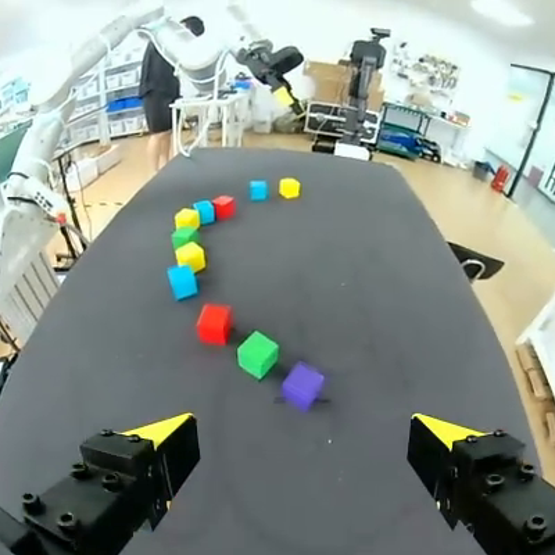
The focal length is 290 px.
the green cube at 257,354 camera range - 27.8 centimetres
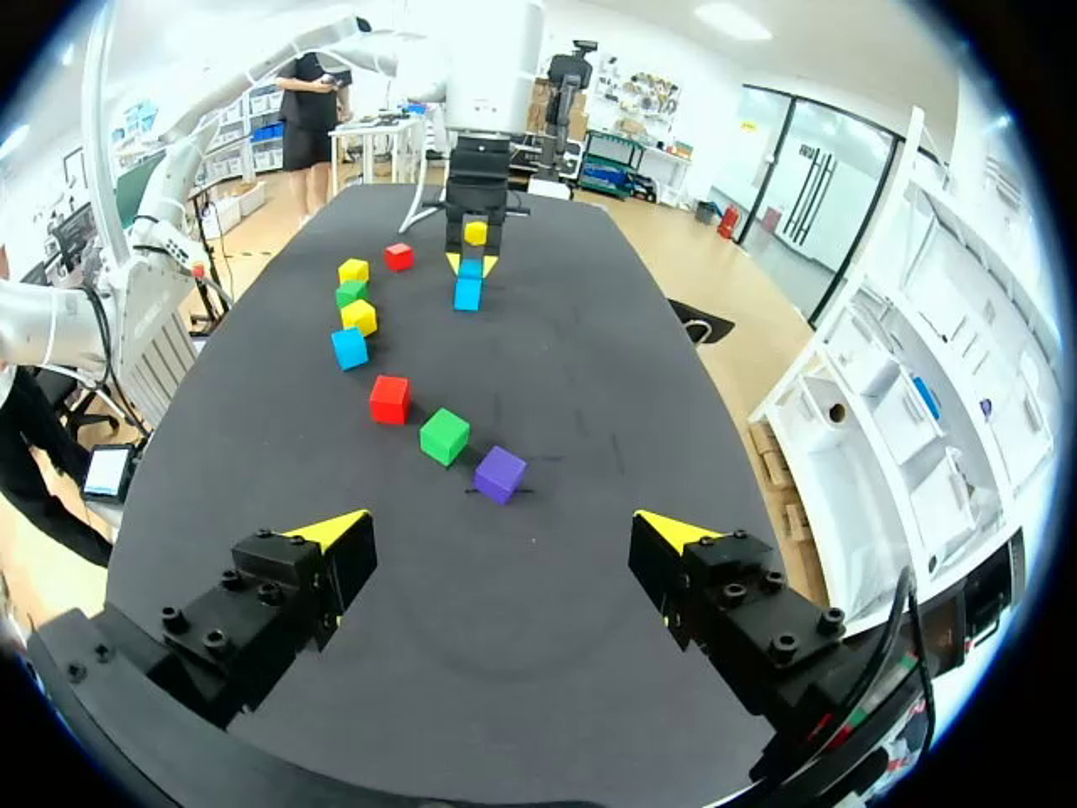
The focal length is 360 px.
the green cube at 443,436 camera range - 27.7 centimetres
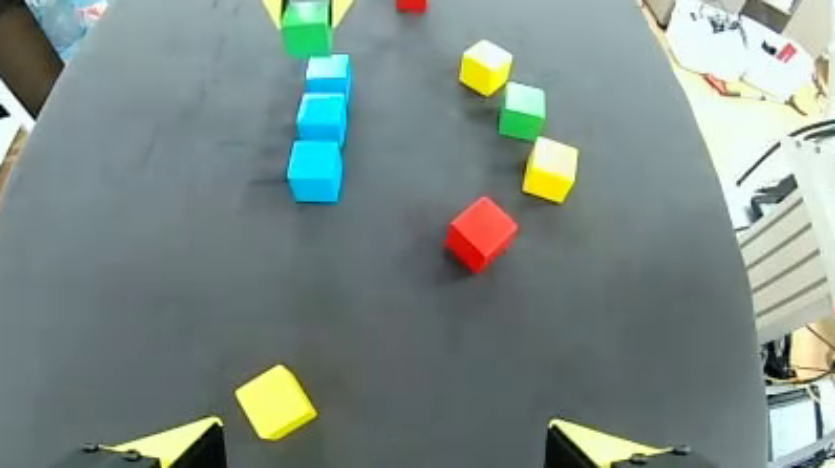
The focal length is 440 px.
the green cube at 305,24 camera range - 25.1 centimetres
